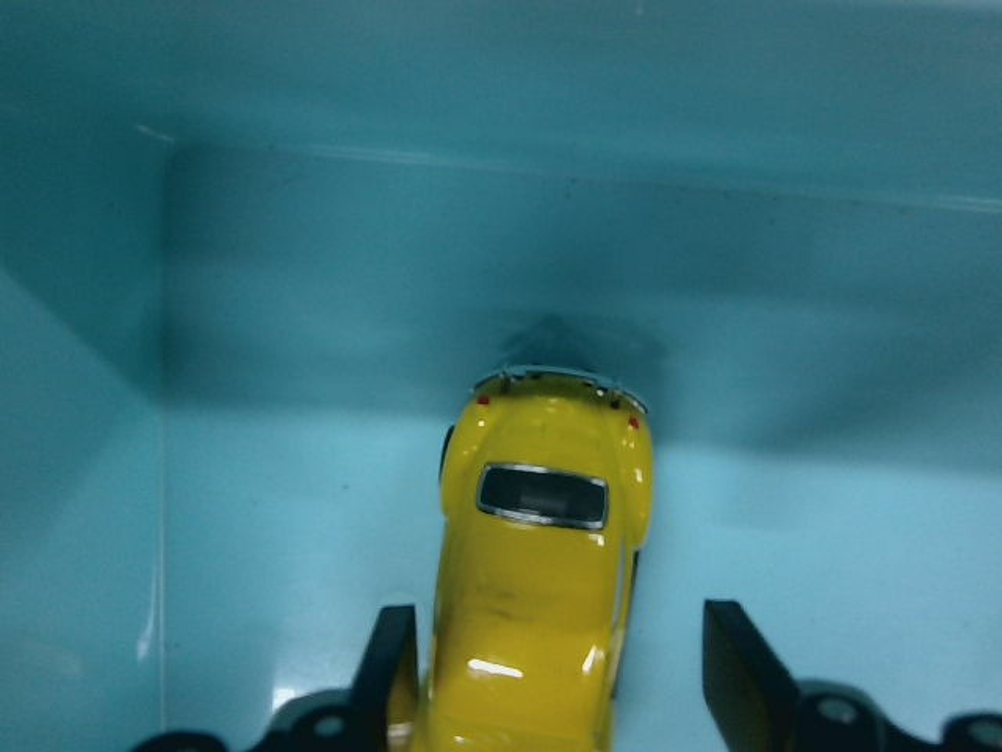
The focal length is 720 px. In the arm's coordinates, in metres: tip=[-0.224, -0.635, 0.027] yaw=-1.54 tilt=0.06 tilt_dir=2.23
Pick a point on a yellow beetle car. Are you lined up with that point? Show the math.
Yellow beetle car: at (542, 596)
Spot straight below the gripper: (559, 643)
Error right in the image ~ -0.003 m
Error up in the image ~ 0.017 m
Image right, in the arm's axes = (cos(yaw), sin(yaw)) = (cos(-1.54), sin(-1.54)) = (0.031, -1.000)
Image up, in the arm's axes = (-sin(yaw), cos(yaw)) = (1.000, 0.031)
Move = error right * image right + error up * image up = -0.003 * (0.031, -1.000) + 0.017 * (1.000, 0.031) = (0.017, 0.004) m
New position = tip + move = (-0.224, -0.635) + (0.017, 0.004) = (-0.207, -0.631) m
Length of the move = sqrt(0.017**2 + 0.004**2) = 0.017 m
Lined up (within 0.02 m)? 0.017 < 0.02, so yes
